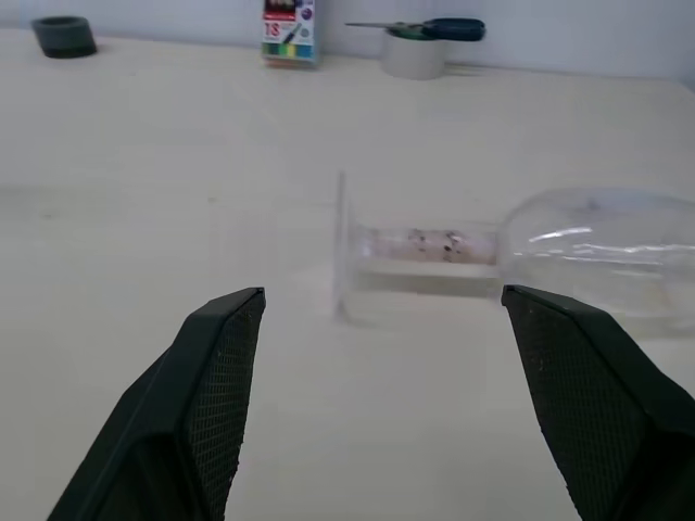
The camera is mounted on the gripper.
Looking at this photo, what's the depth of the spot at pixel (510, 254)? 211 millimetres
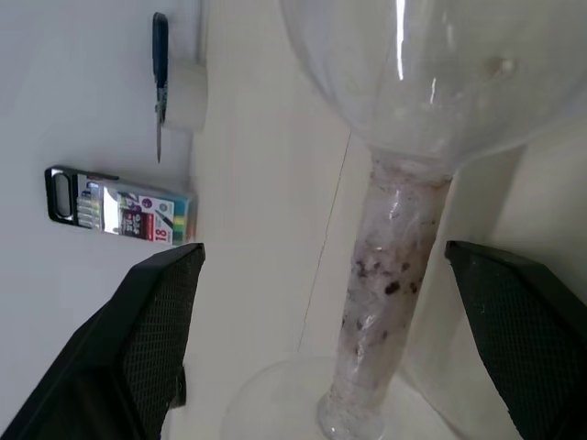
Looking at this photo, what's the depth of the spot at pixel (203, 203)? 440 millimetres
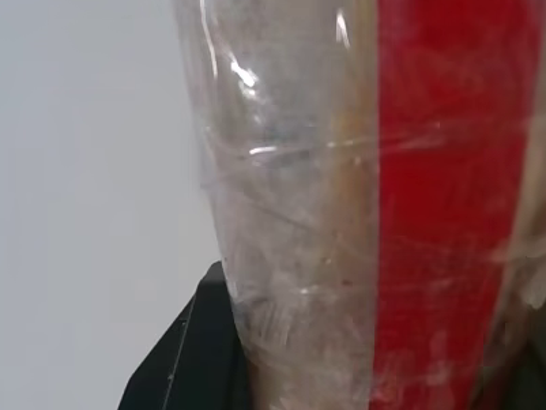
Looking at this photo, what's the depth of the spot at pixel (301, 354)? 63 millimetres
